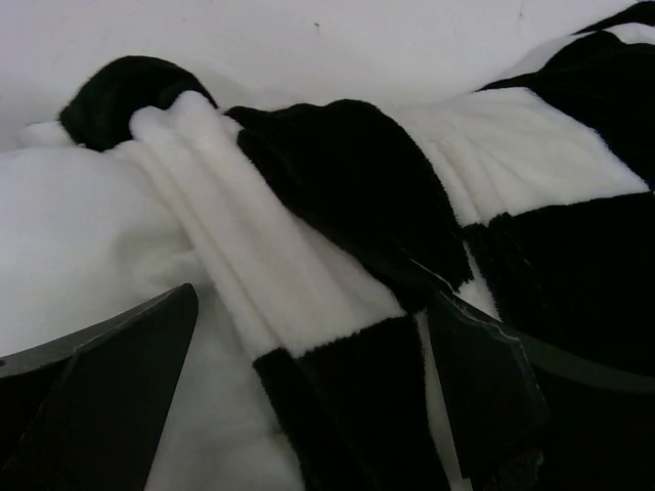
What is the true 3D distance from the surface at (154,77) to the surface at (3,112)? Roughly 20.3cm.
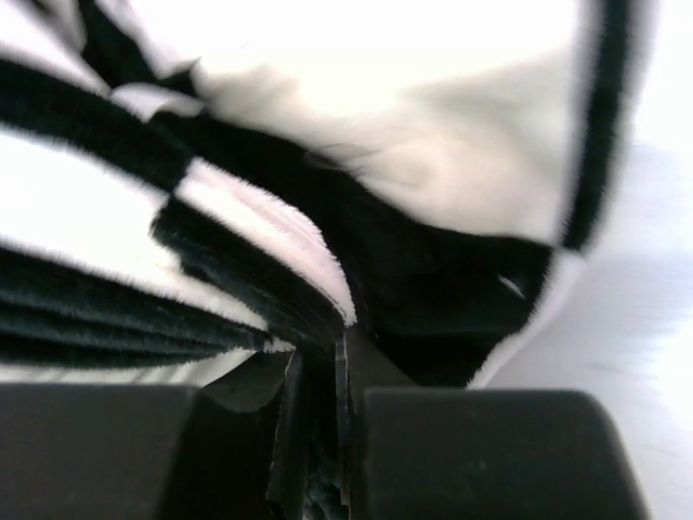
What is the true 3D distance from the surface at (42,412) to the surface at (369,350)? Roughly 7.6cm.
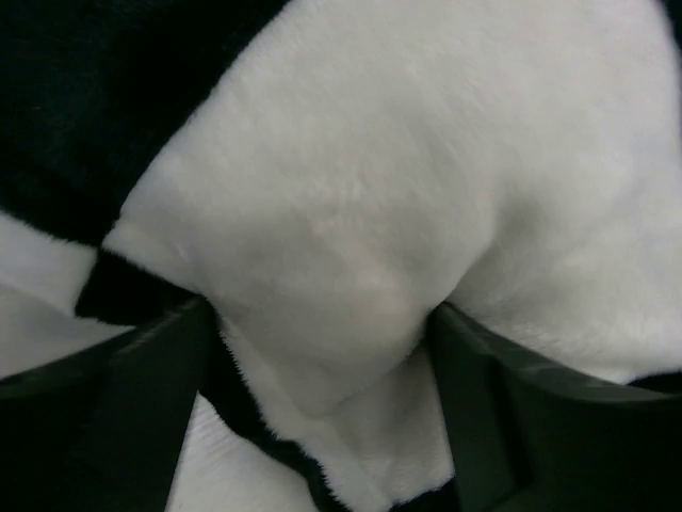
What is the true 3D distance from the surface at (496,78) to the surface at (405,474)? Roughly 14.0cm.
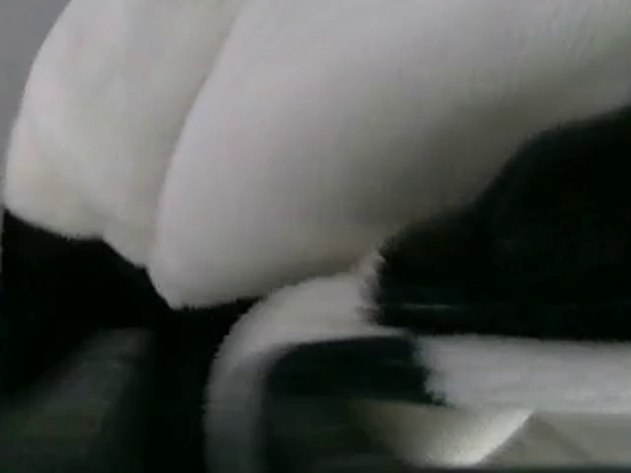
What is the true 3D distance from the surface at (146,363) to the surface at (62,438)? Roughly 4.6cm.
